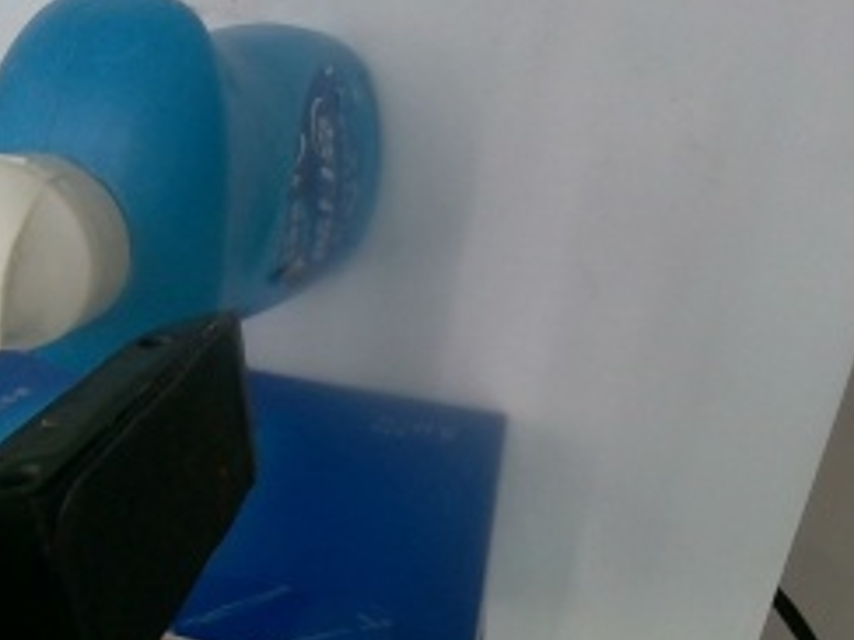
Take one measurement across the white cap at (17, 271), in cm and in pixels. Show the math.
Real size ≈ 3.5 cm
Edges: (17, 155), (17, 347)
Size in pixels = 347 - 155 = 192 px
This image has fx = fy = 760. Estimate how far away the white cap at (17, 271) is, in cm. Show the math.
Depth = focal length × real size / size in pixels = 760 × 3.5 / 192 = 13.9 cm
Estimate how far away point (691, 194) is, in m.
0.316
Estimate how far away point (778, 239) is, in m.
0.322
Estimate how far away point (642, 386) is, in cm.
33.8
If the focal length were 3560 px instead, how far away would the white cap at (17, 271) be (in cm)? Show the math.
Depth = focal length × real size / size in pixels = 3560 × 3.5 / 192 = 64.9 cm
